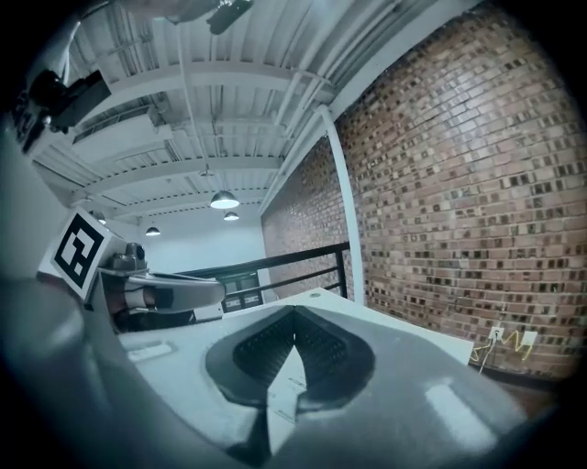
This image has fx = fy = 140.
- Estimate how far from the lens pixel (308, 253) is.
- About 4.0 feet
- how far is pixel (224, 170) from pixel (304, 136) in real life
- About 5.5 feet
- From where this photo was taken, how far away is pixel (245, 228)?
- About 17.9 feet
